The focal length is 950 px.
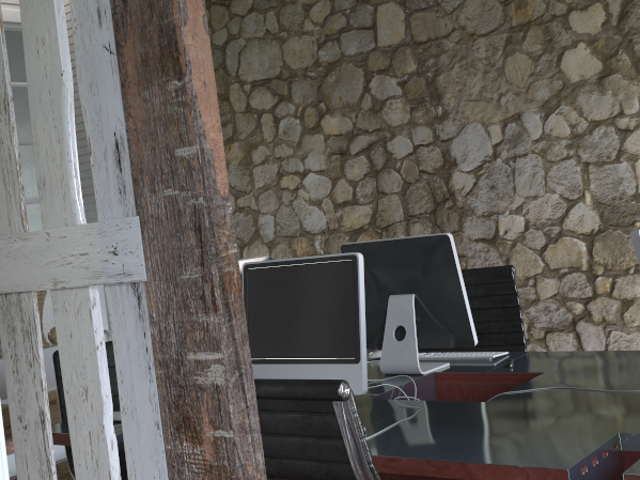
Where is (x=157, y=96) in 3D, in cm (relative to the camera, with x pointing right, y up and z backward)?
(-29, 25, -166)

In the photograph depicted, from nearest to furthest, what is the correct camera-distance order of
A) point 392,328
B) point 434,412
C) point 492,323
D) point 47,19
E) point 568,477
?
point 47,19 < point 568,477 < point 434,412 < point 392,328 < point 492,323

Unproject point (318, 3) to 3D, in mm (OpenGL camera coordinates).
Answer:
(-6, 1263, -4979)

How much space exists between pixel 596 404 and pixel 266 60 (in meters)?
3.17

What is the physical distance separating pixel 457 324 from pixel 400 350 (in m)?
0.23

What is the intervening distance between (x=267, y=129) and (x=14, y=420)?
3428 mm

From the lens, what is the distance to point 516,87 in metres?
4.34

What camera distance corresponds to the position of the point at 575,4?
4119 millimetres

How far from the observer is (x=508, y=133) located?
4394 millimetres

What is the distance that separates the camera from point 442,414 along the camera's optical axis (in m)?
2.77

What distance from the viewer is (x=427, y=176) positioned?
4697 millimetres

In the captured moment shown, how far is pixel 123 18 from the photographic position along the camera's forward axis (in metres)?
1.69

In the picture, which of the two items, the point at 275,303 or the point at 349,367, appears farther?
the point at 275,303

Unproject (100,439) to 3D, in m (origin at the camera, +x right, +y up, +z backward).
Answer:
(-0.42, -0.38, -1.86)

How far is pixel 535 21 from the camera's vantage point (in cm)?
425

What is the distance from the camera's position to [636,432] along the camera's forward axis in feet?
7.61

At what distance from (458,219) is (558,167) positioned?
58 centimetres

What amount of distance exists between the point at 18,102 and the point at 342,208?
1.86 meters

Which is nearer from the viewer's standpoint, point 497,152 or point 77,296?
point 77,296

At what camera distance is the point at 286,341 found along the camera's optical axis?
301cm

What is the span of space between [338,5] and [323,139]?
2.34ft

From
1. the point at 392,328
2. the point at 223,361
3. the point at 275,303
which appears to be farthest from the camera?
the point at 392,328
